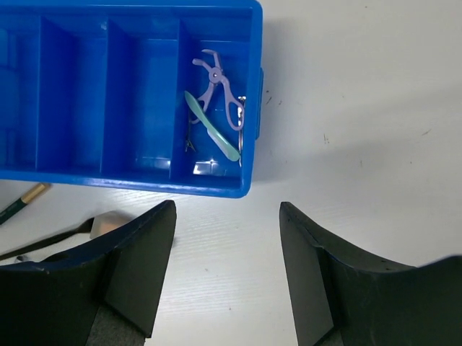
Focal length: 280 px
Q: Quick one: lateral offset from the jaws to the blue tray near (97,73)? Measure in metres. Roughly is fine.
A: 0.19m left or so.
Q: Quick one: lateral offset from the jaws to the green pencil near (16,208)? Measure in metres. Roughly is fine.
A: 0.30m left or so.
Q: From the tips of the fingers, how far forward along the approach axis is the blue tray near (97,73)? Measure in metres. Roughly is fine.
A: Looks like 0.26m.
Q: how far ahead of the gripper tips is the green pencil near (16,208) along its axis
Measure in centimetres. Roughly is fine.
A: Around 13cm to go.
